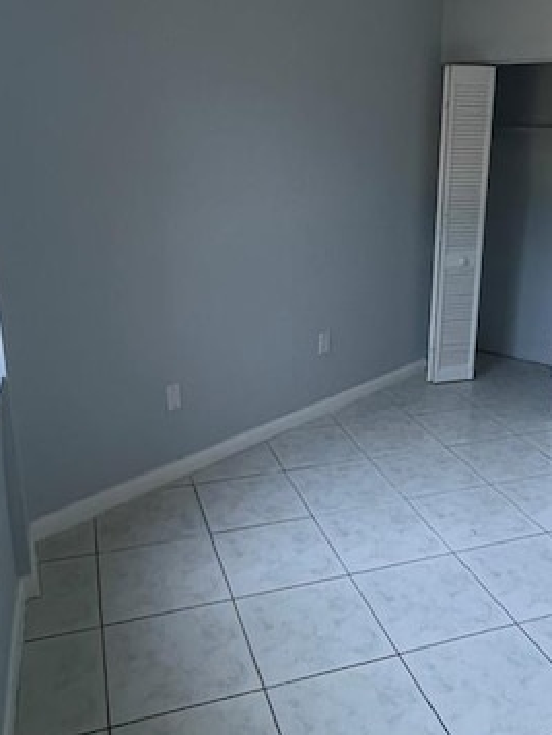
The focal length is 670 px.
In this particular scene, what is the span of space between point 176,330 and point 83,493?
803 millimetres

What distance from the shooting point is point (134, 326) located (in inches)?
117

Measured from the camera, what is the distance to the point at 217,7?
290cm

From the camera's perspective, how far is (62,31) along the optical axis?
97.0 inches

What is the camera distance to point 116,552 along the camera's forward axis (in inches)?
109

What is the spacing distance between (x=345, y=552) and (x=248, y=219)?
1.62m

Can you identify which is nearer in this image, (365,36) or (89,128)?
(89,128)

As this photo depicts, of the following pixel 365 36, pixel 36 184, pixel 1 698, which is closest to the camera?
pixel 1 698

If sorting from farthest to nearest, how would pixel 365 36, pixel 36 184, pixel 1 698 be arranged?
1. pixel 365 36
2. pixel 36 184
3. pixel 1 698

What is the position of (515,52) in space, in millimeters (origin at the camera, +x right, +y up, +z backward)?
(1409, 1832, -3726)

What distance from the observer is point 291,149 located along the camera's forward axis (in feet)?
11.0

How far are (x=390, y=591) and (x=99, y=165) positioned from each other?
1.97 m

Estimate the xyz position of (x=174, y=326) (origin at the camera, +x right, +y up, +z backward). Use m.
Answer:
(-0.44, 0.19, -3.11)

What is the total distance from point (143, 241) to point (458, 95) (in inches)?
85.1

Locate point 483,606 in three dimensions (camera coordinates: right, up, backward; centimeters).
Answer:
(76, -86, -240)

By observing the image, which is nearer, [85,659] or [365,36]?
[85,659]

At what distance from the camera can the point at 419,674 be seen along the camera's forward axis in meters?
2.12

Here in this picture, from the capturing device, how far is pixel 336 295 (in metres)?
3.86

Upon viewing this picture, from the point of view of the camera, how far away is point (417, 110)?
3.97m

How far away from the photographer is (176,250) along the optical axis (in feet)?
9.91

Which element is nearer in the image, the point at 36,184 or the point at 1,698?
the point at 1,698

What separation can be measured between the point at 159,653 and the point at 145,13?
236 centimetres

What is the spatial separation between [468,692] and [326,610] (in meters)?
0.57
